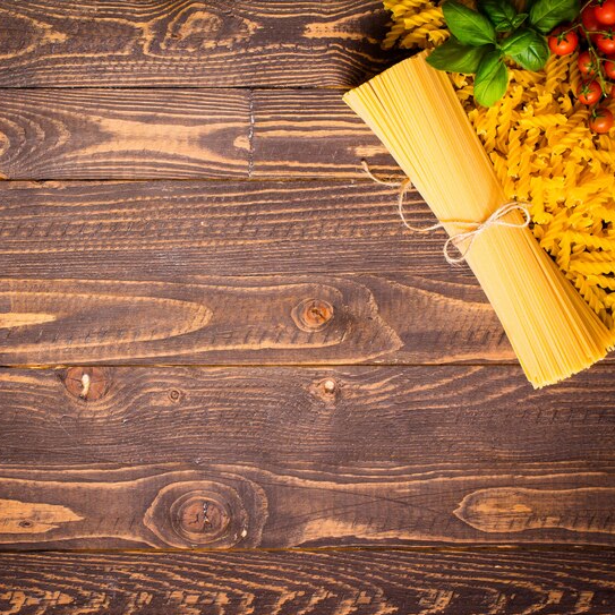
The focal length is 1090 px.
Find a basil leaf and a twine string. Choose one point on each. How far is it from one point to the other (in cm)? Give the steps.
Basil leaf: at (458, 57), depth ≈ 76.3 cm
Twine string: at (470, 227), depth ≈ 79.6 cm
Difference in the image plane ≈ 11.7 cm
Depth difference = 79.6 - 76.3 = 3.3 cm
Straight-line distance = √(difference in the image plane² + depth difference²) = √(11.7² + 3.3²) = 12.2 cm
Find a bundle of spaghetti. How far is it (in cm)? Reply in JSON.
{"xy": [471, 201], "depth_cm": 79.2}
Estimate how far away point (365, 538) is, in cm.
87.2
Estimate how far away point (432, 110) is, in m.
0.79
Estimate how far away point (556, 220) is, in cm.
78.5
